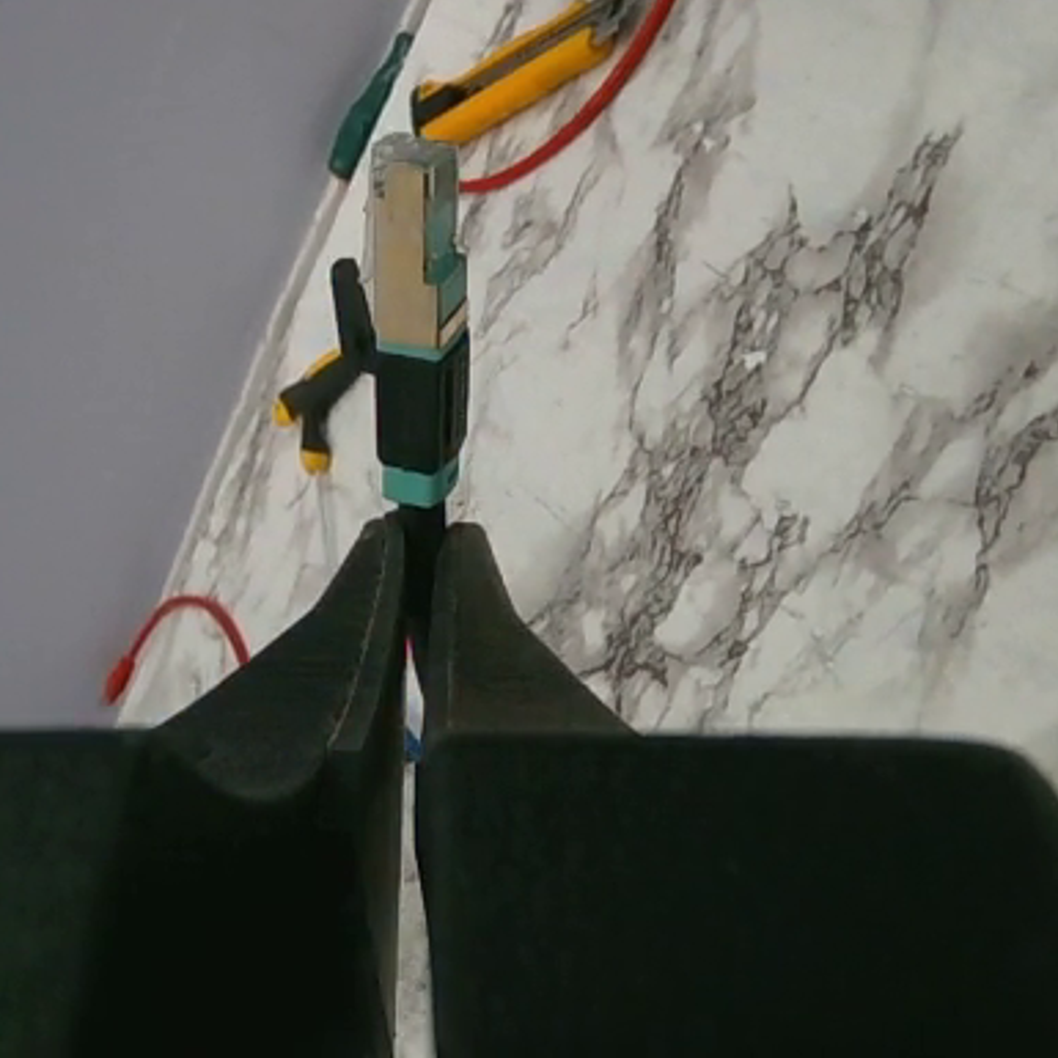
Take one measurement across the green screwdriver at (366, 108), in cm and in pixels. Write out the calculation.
Actual size ≈ 8.9 cm
Edge pixels: (332, 178), (406, 30)
Apparent size = √((406 - 332)² + (178 - 30)²) = 165 px
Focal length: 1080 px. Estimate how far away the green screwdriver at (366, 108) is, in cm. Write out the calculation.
Depth = focal length × actual size / apparent size = 1080 × 8.9 / 165 = 58.3 cm
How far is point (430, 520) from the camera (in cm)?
13.9
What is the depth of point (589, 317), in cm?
42.0
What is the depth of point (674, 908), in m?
0.03
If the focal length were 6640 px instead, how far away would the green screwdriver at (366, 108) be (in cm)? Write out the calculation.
Depth = focal length × actual size / apparent size = 6640 × 8.9 / 165 = 358.2 cm
